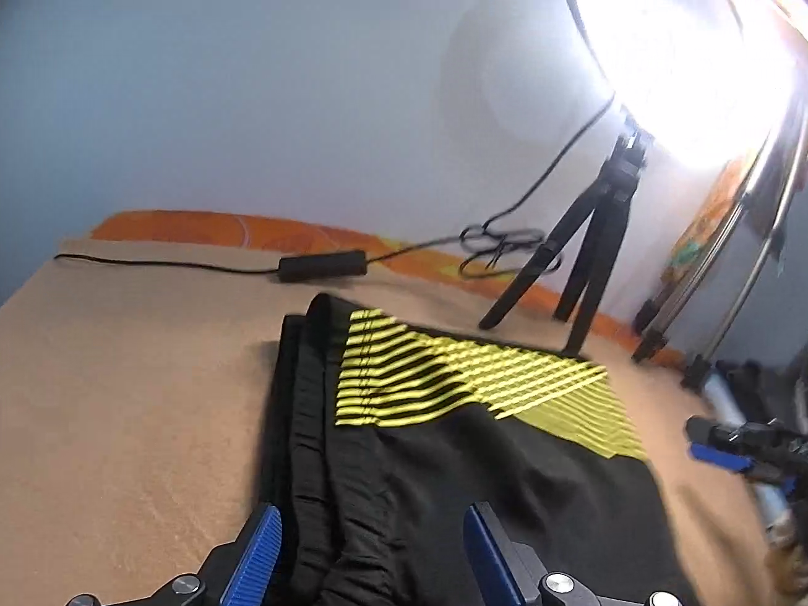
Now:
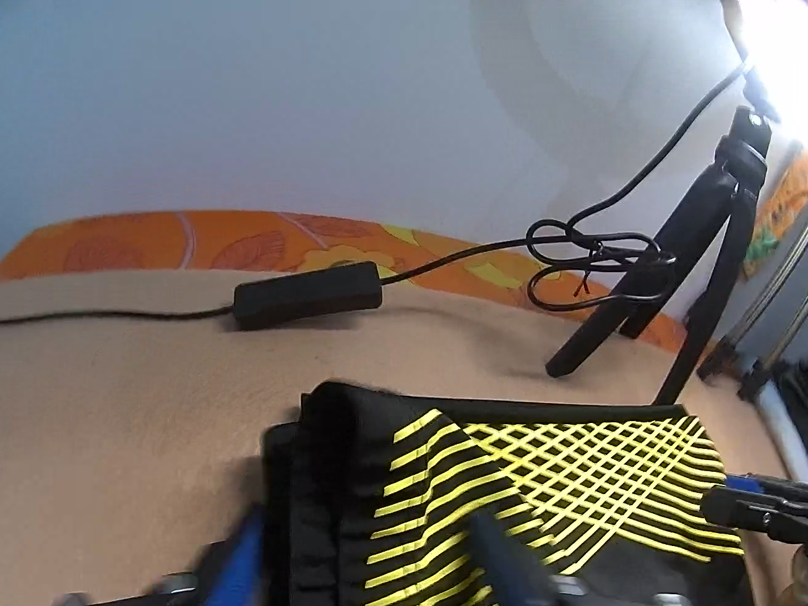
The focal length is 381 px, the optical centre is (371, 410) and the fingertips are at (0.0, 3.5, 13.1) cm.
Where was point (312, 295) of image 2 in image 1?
[323, 266]
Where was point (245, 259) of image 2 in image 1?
[285, 247]
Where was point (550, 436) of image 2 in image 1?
[471, 348]
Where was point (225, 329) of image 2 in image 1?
[271, 281]
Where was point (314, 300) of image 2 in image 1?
[324, 269]
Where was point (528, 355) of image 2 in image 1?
[466, 317]
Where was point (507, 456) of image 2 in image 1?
[433, 350]
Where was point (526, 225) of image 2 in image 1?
[461, 230]
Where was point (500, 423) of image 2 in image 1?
[433, 335]
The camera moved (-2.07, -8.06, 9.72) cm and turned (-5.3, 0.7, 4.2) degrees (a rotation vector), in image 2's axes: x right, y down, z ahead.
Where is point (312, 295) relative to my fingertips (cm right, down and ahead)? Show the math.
Same point in image 1: (323, 266)
Lens distortion: too large to triangulate
Depth by eye ≈ 16.9 cm
Right of the camera ≈ -2.7 cm
Down from the camera ≈ -5.3 cm
From the fingertips = (right, down, depth) − fingertips = (-2.7, -5.3, 16.9) − (0.0, 3.5, 13.1) = (-2.7, -8.8, 3.8) cm
Is that point where the fingertips would close? no
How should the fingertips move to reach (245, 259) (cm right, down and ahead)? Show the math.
Same point in image 1: (285, 247)
Lens distortion: too large to triangulate
Depth by eye ≈ 20.7 cm
Right of the camera ≈ -7.6 cm
Down from the camera ≈ -9.1 cm
From the fingertips = (right, down, depth) − fingertips = (-7.6, -9.1, 20.7) − (0.0, 3.5, 13.1) = (-7.6, -12.6, 7.6) cm
Is that point where the fingertips would close? no
